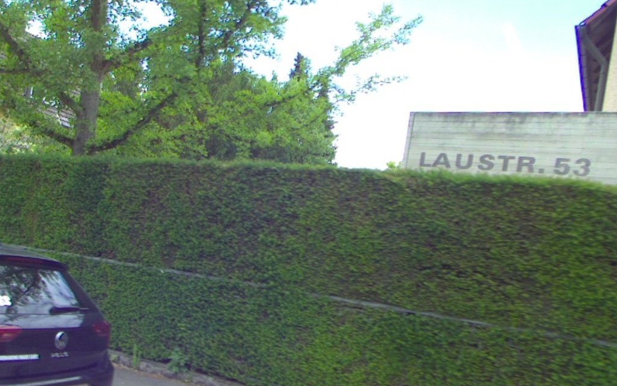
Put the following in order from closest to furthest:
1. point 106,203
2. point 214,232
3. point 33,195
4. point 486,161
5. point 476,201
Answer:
point 476,201 < point 214,232 < point 106,203 < point 33,195 < point 486,161

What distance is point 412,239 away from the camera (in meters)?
5.66

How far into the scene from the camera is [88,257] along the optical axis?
714cm

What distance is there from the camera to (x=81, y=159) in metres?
7.34

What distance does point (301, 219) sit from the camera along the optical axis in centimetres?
609

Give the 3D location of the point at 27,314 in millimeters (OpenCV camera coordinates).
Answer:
(-1707, 703, 3368)

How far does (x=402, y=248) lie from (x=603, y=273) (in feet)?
5.07

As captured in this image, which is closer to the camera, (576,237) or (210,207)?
(576,237)

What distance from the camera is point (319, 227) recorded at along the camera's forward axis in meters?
5.99

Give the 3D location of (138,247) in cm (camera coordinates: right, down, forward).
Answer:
(-201, 60, 684)

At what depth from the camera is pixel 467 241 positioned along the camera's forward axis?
550 cm

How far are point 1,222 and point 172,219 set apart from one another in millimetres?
2948

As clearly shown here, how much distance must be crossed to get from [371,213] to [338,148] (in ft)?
90.4

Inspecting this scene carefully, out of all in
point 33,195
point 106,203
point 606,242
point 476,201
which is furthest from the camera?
point 33,195

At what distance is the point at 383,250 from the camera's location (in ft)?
18.9

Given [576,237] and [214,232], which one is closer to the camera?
[576,237]

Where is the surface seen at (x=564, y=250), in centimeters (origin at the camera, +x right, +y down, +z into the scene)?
(201, 46, 520)

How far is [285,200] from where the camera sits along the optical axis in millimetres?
6166

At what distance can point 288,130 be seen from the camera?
9.74 meters

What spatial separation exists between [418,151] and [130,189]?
6588mm

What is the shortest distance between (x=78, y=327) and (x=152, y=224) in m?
3.23

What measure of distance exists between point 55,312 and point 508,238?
12.3 feet

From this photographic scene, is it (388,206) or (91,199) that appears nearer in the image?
(388,206)
